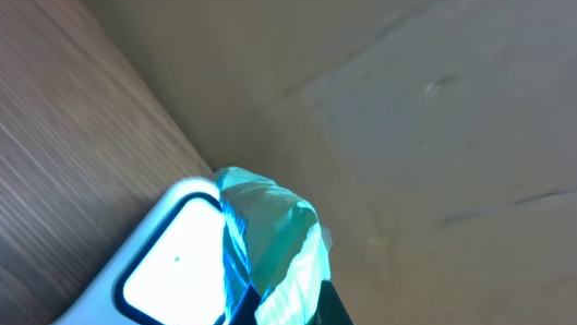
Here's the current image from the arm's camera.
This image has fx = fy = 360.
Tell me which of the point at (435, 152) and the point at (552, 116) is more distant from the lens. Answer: The point at (435, 152), I'd say.
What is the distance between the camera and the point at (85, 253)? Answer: I'd say 24.9 cm.
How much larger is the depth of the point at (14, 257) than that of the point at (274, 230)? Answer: Around 11.3 cm, I think.
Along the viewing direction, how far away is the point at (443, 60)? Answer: I'd say 21.6 cm.
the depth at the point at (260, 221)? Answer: The point at (260, 221) sits about 11.9 cm away.
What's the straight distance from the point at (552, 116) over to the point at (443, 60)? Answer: About 7.0 cm, straight-line.
